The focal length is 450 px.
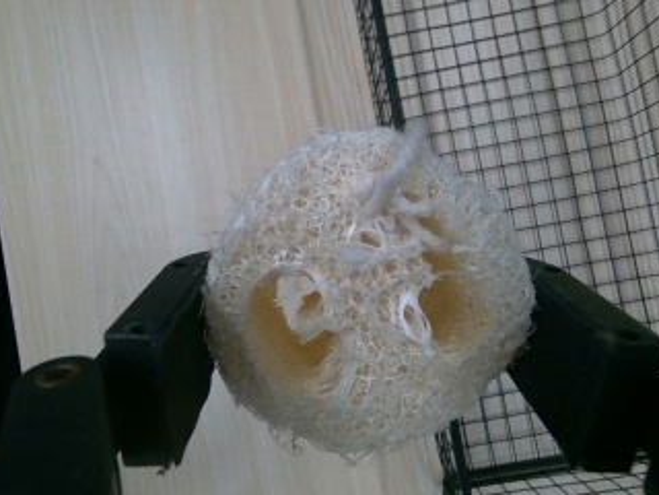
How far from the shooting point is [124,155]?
0.272m

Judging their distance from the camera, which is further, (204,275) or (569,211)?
(569,211)

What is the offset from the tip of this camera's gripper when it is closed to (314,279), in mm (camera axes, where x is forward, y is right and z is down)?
(-40, -7, -3)

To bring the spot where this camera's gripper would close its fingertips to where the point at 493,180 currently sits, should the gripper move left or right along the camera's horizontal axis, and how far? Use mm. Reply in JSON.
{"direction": "right", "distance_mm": 92}

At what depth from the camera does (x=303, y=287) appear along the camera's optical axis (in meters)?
0.074

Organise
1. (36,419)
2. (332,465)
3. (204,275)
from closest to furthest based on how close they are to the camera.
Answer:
(36,419) → (204,275) → (332,465)

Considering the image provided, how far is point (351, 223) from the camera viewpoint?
0.239 feet

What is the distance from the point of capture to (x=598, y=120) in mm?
268

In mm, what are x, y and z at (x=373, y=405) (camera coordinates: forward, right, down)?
(74, 7, 26)

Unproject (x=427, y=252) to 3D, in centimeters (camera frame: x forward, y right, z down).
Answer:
(7.6, 1.6, 0.1)

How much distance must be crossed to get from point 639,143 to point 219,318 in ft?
0.933

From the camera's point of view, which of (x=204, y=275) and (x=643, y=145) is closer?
(x=204, y=275)

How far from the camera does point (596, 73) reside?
0.269 metres

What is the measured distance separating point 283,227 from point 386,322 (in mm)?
23

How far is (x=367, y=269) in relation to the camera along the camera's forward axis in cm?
7.3

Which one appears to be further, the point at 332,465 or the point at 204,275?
the point at 332,465

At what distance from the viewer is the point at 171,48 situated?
0.274 m

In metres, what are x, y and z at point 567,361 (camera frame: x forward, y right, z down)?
(0.075, 0.040, 0.019)

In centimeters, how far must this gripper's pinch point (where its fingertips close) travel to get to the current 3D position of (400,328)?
4.0

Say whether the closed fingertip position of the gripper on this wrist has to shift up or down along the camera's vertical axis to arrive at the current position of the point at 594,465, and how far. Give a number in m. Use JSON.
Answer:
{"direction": "down", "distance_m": 0.026}

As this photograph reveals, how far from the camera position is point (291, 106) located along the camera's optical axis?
0.892 ft

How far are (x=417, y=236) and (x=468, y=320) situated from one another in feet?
0.059

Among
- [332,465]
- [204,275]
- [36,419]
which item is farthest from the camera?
[332,465]

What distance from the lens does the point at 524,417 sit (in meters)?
0.264

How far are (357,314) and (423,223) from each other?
0.060 feet

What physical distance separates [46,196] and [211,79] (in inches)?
4.97

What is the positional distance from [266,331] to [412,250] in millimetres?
28
